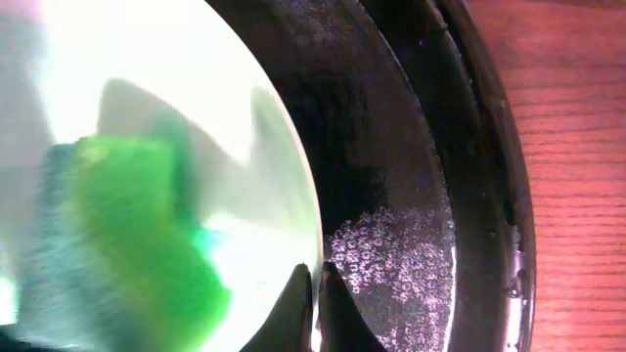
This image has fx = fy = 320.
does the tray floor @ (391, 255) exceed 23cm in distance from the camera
no
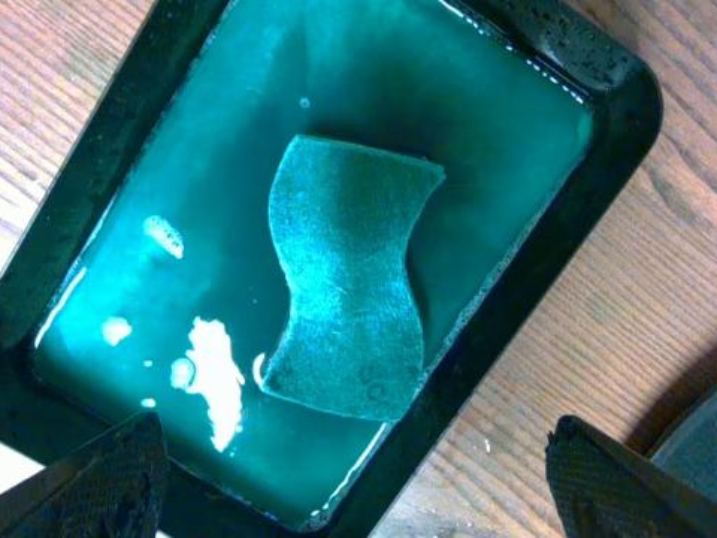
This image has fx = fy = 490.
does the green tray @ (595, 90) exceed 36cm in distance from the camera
no
